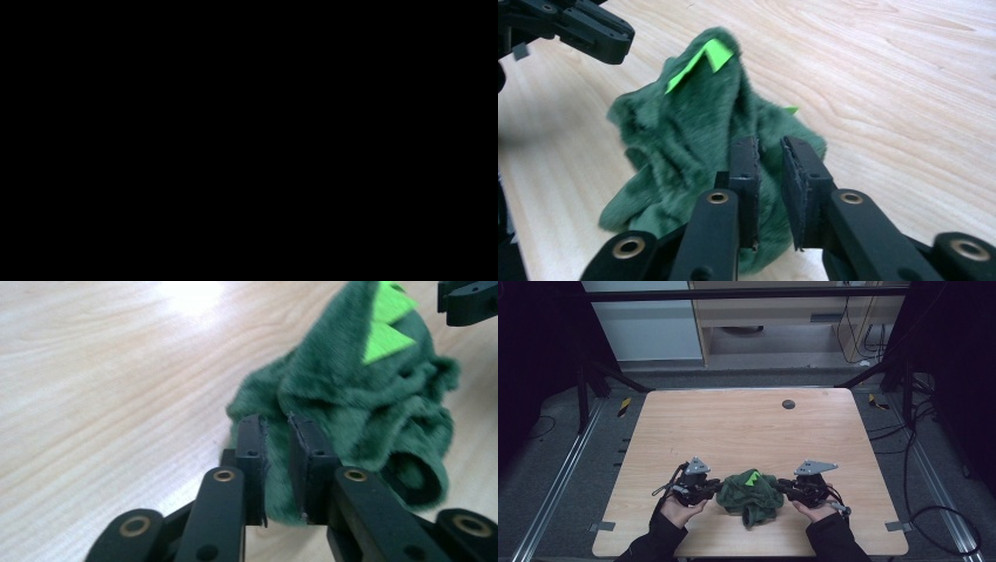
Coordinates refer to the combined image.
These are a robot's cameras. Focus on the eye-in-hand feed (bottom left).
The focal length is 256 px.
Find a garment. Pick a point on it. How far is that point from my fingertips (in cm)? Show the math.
Where the fingertips would meet: at (271, 438), depth ≈ 11.4 cm
Garment: at (353, 398), depth ≈ 13.8 cm
Forward = object depth − fingertip depth = 13.8 − 11.4 = 2.4 cm
Right of the fingertips ≈ 4.7 cm
Down from the fingertips ≈ -2.0 cm
Total distance = √(forward² + right² + down²) = √(2.4² + 4.7² + (-2.0)²) = 5.6 cm
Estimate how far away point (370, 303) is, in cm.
12.7
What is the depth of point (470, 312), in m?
0.151
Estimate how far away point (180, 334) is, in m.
0.227
